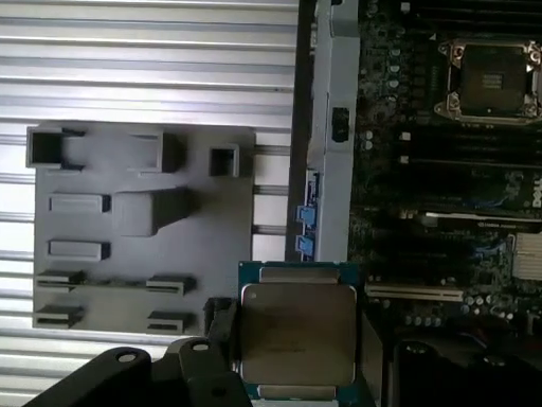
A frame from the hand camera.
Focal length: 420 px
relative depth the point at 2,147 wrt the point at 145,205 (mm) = 147
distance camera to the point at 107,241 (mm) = 415
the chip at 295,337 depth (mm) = 157
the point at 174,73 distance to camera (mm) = 411
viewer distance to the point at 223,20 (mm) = 406
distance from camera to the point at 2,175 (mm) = 423
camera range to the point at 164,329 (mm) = 398
